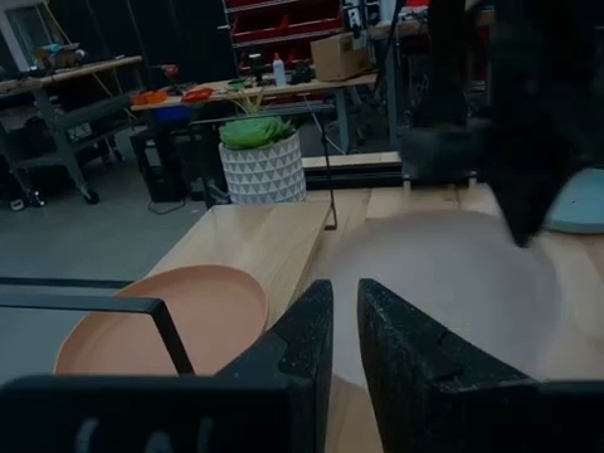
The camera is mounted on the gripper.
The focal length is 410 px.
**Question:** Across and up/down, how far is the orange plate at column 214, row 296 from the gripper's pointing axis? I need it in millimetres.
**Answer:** Go 112mm to the left and 149mm down.

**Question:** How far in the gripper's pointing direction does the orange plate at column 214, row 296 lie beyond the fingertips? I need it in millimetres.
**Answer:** Around 269mm to go.

